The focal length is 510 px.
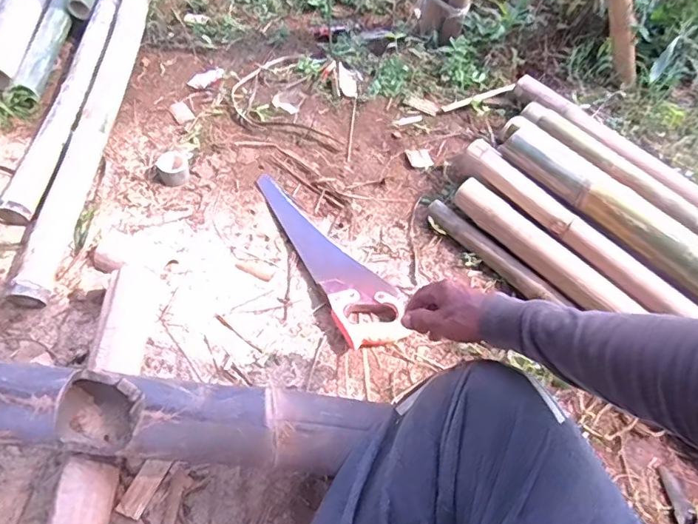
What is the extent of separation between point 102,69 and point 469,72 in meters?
0.886

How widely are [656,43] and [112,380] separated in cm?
142.7

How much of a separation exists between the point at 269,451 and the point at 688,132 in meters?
1.218

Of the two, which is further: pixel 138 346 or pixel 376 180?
pixel 376 180

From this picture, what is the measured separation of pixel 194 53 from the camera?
137.5 centimetres

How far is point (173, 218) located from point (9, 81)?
58.5 cm

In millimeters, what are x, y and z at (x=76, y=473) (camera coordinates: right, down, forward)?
(-342, 265, 623)

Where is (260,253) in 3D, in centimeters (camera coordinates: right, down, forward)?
(-17.1, -1.6, 97.0)

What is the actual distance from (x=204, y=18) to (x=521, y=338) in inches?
52.94

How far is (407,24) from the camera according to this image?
1.441 m

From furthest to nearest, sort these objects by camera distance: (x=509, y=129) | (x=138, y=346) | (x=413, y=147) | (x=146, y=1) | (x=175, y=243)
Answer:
(x=146, y=1)
(x=413, y=147)
(x=509, y=129)
(x=175, y=243)
(x=138, y=346)

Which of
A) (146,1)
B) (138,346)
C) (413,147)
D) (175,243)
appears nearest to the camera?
(138,346)

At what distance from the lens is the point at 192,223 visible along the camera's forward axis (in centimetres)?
101.0

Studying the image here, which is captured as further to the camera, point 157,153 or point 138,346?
point 157,153

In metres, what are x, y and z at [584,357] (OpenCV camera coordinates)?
(0.218, 0.089, 0.475)

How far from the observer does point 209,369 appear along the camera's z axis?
2.671 ft

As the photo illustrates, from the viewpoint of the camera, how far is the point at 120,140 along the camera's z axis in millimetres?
1142

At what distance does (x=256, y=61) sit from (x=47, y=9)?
1.811 feet

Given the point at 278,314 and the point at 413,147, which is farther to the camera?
the point at 413,147

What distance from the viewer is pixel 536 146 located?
100.0 centimetres

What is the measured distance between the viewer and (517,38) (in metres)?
1.362

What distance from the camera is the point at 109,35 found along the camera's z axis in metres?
1.237

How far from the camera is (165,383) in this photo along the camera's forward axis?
62.1 cm
